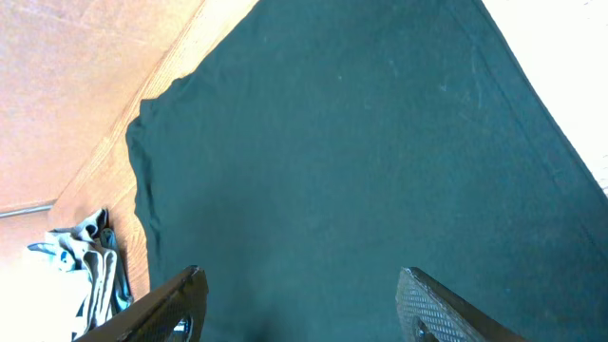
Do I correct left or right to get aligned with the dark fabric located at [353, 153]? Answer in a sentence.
To bring the tool in line with the dark fabric located at [353, 153], nudge it right.
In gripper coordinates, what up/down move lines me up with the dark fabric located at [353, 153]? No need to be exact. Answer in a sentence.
In the gripper's own frame, the vertical correction needed to align with the dark fabric located at [353, 153] is 5 centimetres down.
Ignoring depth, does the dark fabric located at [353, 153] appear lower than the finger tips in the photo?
No.
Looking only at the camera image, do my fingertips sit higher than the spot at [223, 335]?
Yes.
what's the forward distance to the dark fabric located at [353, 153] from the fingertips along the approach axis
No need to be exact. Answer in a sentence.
Moving straight along its axis, the tool tip reaches the level of the dark fabric located at [353, 153] after 24 centimetres.
